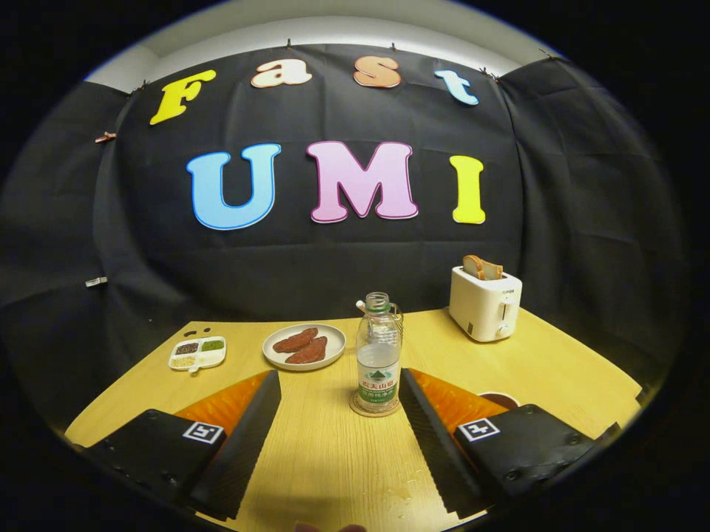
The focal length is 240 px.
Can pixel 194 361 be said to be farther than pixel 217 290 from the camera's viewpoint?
No

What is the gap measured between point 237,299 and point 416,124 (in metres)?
0.944

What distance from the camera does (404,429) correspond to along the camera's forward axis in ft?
0.904

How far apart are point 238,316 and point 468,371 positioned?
69.9 centimetres

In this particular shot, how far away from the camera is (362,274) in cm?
75.6

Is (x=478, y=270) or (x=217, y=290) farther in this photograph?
(x=217, y=290)

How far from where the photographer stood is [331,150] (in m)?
0.672

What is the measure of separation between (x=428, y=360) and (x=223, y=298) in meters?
0.640

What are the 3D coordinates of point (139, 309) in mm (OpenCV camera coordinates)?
(-834, 185, 646)

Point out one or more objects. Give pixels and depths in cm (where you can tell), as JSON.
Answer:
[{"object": "round coaster", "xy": [374, 410], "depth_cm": 31.2}, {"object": "wooden table", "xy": [544, 369]}, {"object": "booth wall", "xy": [322, 273], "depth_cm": 73.1}, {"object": "uncapped water bottle", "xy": [379, 355]}]

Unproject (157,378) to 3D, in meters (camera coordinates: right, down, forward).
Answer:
(-0.437, 0.284, 0.345)

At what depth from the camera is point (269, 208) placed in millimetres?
672

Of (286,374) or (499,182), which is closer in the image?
(286,374)

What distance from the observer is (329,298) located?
750mm

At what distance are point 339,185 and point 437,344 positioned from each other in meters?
0.576

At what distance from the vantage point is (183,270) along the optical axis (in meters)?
0.658

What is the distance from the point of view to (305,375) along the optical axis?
0.430 metres

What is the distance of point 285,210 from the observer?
68.2 centimetres
